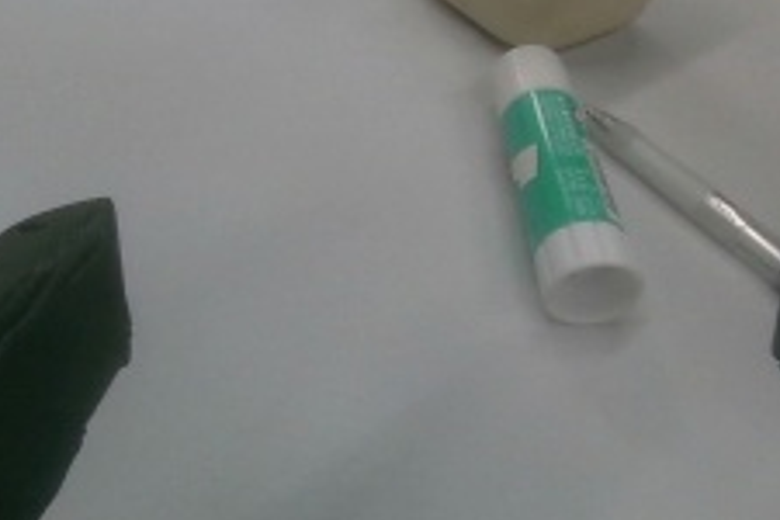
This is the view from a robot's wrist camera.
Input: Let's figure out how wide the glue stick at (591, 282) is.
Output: 21 mm
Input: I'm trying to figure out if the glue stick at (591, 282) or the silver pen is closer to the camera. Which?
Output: The glue stick
